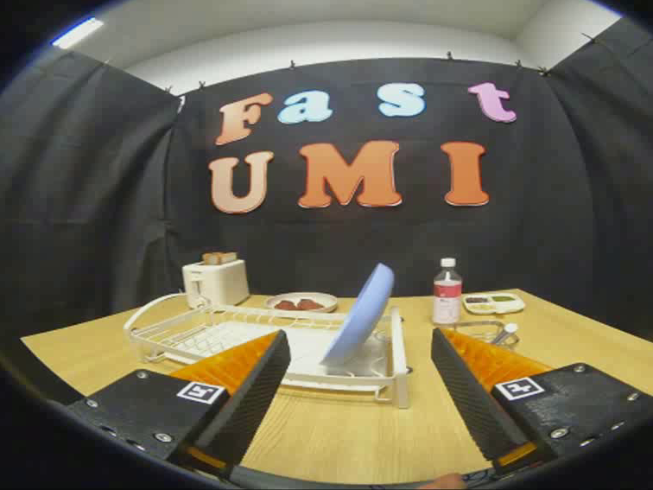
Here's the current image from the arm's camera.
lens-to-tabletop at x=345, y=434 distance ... 9.7 in
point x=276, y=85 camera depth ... 37.0 in
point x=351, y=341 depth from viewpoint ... 12.6 in
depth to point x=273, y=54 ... 39.5 in
